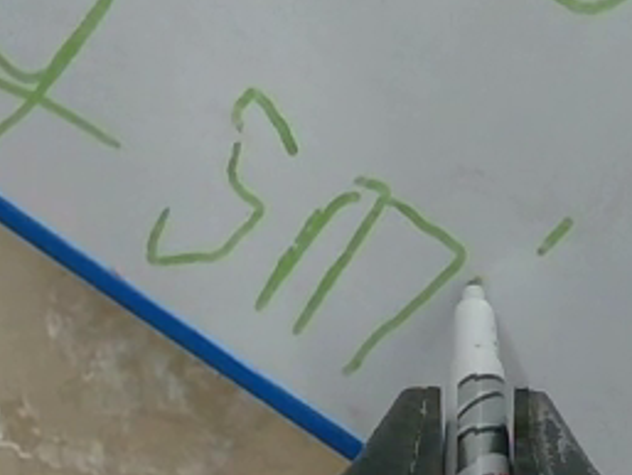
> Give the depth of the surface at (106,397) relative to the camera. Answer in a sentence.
Along the camera's viewing axis, the surface at (106,397) is 38.3 centimeters out.
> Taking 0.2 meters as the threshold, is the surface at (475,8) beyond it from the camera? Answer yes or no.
No
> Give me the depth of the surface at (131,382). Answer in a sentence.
From where the picture was taken, the surface at (131,382) is about 38.5 centimeters away.
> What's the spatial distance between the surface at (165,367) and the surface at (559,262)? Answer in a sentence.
The surface at (165,367) and the surface at (559,262) are 23.8 centimeters apart.
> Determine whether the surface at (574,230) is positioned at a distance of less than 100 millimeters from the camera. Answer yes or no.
No
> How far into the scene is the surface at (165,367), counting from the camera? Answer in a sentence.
The distance between the lens and the surface at (165,367) is 38.6 centimeters.
